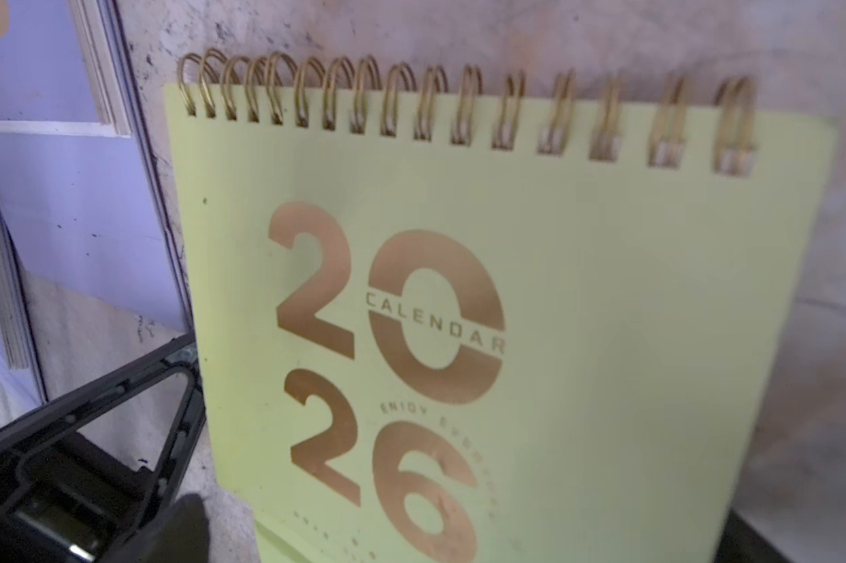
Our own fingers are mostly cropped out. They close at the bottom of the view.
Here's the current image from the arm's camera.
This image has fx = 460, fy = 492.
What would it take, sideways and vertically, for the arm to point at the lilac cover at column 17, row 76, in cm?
15.7 centimetres to the left and 7.1 centimetres up to line up with the lilac cover at column 17, row 76.
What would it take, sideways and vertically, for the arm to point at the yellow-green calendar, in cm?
1.1 centimetres to the right and 4.8 centimetres up to line up with the yellow-green calendar.
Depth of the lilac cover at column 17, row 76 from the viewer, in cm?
Estimated at 17.2 centimetres.
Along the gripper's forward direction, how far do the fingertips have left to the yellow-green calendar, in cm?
1.2 centimetres along the approach axis.
